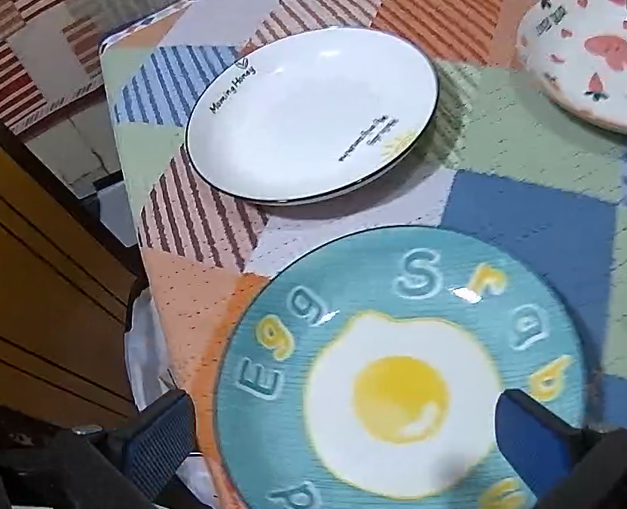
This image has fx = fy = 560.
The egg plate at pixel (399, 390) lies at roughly 30.7 cm from the camera.
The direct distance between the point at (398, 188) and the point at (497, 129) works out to 9.3 cm.
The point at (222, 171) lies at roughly 42.3 cm from the camera.
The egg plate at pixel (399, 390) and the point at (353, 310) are 5.9 cm apart.
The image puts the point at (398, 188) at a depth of 39.8 cm.
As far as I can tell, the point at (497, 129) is 40.7 cm from the camera.
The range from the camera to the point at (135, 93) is 55.7 cm.
